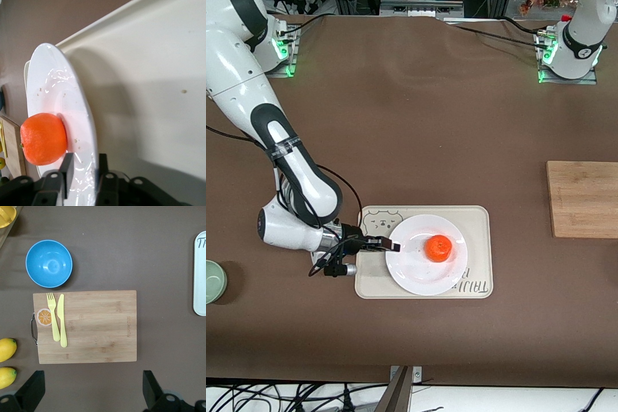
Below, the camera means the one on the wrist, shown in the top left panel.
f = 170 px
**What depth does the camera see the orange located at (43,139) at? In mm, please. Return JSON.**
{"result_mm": 207}

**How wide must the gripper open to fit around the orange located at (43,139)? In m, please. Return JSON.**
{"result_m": 0.059}

